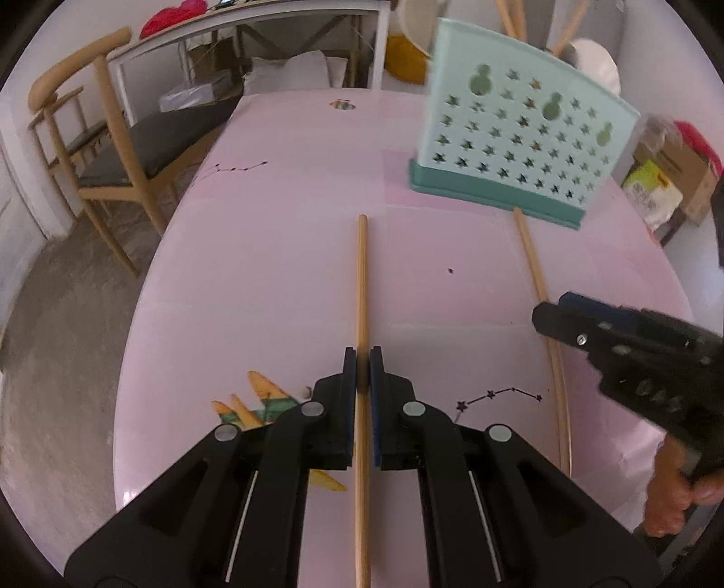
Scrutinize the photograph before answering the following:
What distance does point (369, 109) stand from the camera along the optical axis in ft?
1.094

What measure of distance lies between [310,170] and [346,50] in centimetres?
152.4

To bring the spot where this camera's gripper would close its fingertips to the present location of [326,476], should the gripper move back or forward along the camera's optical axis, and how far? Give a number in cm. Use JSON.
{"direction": "back", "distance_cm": 3.3}

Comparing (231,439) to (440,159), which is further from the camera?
(440,159)

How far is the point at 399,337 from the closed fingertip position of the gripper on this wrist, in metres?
0.023

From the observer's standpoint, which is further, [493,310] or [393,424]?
[493,310]

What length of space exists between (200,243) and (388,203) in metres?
0.141

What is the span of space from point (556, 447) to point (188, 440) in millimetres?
188

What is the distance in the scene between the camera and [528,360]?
13.5 cm

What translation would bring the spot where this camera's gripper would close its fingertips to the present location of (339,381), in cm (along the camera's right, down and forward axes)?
(-0.8, -0.2, -3.6)

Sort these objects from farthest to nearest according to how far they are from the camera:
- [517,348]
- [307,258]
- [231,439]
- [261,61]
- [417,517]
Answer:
[261,61] > [307,258] > [517,348] > [417,517] > [231,439]

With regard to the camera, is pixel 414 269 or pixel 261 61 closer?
pixel 414 269

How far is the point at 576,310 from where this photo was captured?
0.104 meters

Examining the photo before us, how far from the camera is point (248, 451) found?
63 mm

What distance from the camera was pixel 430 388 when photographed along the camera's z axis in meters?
0.125

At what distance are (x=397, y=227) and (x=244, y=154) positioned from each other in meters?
0.183

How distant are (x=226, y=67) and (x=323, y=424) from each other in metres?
1.986

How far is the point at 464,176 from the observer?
199 mm

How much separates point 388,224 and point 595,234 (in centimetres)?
23.3

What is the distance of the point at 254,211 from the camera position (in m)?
0.189

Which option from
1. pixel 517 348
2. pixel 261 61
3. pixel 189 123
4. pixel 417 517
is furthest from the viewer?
pixel 261 61

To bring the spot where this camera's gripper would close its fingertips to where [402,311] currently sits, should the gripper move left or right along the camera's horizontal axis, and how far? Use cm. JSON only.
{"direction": "right", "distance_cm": 2.1}

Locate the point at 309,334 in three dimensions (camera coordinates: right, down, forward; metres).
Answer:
(-0.028, 0.024, 0.137)

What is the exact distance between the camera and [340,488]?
9.5cm

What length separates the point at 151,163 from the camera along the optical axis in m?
0.367

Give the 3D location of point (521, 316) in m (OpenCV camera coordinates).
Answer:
(0.098, 0.018, 0.152)

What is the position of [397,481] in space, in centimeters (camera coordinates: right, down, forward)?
(1.5, 8.4, 9.9)
